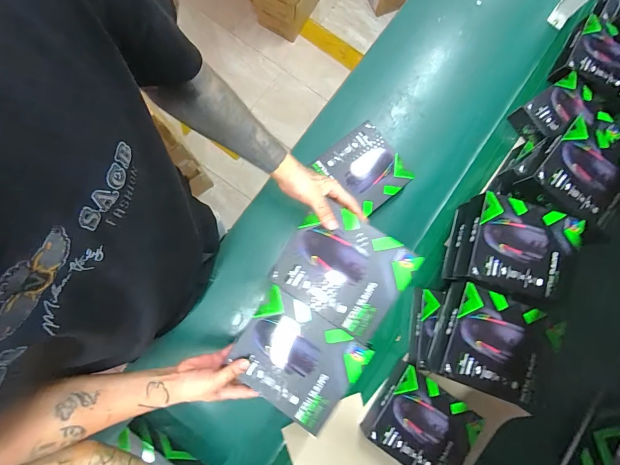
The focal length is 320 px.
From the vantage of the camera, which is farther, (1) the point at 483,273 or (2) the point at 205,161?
(2) the point at 205,161

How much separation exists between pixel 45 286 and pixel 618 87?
3.531 feet

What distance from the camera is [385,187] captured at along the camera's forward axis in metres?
0.649

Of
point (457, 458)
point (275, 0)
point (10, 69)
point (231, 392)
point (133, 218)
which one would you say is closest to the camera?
point (10, 69)

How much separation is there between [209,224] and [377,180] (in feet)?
1.118

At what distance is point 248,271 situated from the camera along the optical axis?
675 millimetres

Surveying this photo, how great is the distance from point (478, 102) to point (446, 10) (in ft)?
0.786

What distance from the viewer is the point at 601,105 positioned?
0.732 m

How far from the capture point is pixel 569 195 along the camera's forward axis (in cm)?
56.7

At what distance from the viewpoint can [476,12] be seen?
0.769 metres

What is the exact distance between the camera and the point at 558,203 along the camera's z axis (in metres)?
0.579

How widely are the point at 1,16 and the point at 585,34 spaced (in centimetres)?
102.8

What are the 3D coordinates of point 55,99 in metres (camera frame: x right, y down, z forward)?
(-0.151, -0.078, 0.188)

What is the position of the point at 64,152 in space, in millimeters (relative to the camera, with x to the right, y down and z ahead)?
(-155, -50, 202)

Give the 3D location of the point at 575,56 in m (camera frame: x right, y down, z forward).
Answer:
(0.598, -0.397, 0.718)

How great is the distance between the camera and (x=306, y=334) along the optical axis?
49.3 centimetres

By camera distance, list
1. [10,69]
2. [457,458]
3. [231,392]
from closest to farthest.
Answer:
[10,69]
[231,392]
[457,458]

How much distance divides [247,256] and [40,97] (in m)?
0.516

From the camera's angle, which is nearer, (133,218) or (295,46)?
(133,218)

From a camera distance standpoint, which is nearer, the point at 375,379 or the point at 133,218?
the point at 133,218

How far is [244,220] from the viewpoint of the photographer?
69.5 centimetres

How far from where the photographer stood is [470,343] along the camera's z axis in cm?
52.1

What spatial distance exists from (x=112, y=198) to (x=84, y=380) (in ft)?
1.065
